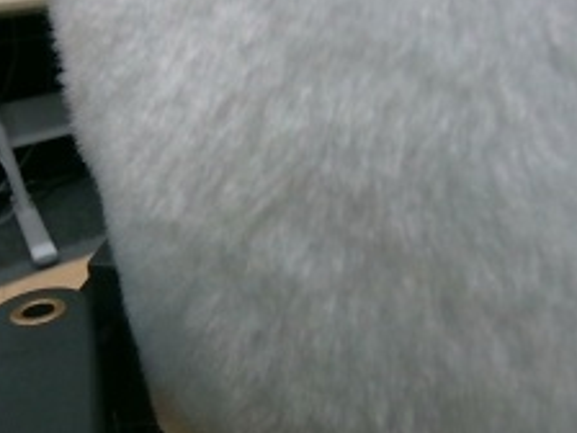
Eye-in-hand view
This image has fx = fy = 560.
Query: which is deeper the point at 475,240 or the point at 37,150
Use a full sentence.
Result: In terms of distance to the camera, between the point at 475,240 and the point at 37,150 the larger belongs to the point at 37,150.
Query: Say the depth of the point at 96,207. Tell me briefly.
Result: The depth of the point at 96,207 is 2124 mm.
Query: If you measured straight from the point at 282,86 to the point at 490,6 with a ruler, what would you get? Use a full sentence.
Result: The straight-line distance between the point at 282,86 and the point at 490,6 is 20 mm.
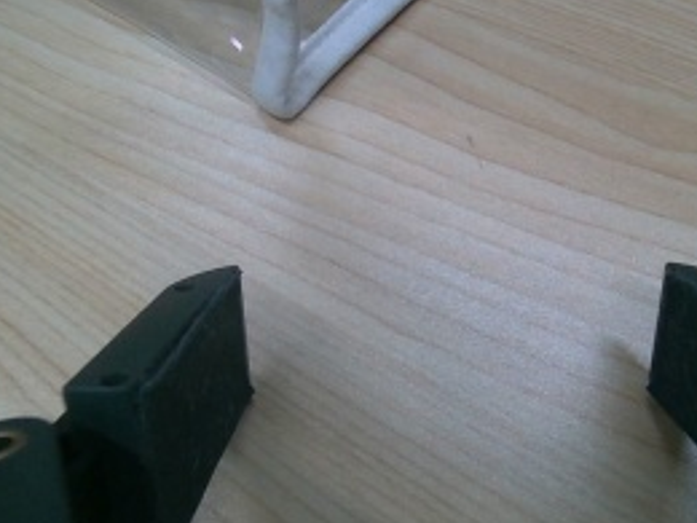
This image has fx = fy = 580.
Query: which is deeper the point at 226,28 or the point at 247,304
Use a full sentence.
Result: In terms of distance to the camera, between the point at 226,28 and the point at 247,304 the larger belongs to the point at 226,28.
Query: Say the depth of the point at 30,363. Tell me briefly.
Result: The depth of the point at 30,363 is 112 mm.
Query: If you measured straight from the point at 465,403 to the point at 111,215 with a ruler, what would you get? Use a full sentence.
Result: The straight-line distance between the point at 465,403 and the point at 111,215 is 82 mm.
